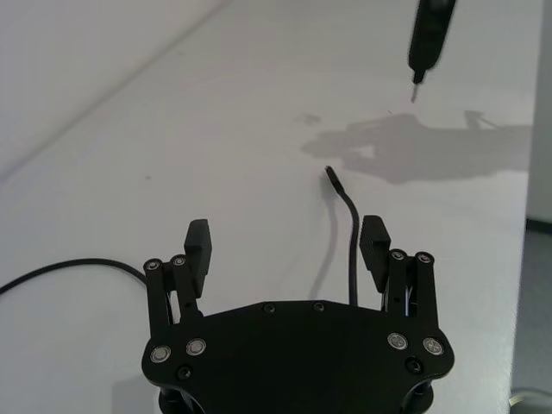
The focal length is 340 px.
The surface at column 6, row 270 sits 30.6 cm from the camera.
The difference in camera distance, the surface at column 435, row 116 minus the surface at column 267, row 230, is 6.3 cm.
The actual distance between the surface at column 6, row 270 and the surface at column 23, row 346 is close to 9.1 cm.
Between the surface at column 23, row 346 and the surface at column 131, row 185, the one that lies farther from the camera is the surface at column 131, row 185.
The scene depth at the surface at column 81, row 119 is 46.7 cm.
The surface at column 97, row 85 sits 48.4 cm from the camera.
The surface at column 435, row 116 and the surface at column 131, row 185 are 32.7 cm apart.
